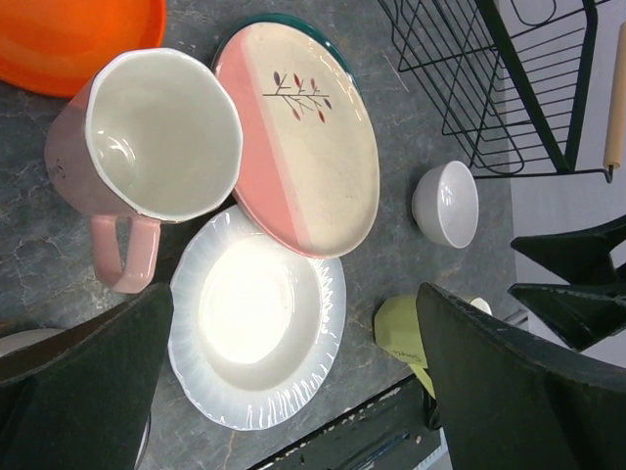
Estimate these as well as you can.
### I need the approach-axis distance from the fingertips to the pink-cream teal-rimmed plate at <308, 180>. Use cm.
19.3

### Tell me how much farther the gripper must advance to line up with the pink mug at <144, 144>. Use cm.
14.4

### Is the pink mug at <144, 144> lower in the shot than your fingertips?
Nope

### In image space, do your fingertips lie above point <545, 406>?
Yep

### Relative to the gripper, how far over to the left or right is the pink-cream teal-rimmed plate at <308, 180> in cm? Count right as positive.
1.1

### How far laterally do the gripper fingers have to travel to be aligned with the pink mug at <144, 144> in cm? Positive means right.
-9.9

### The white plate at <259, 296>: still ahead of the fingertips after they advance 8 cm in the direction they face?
Yep

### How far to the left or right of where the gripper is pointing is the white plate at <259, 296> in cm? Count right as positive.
-3.1

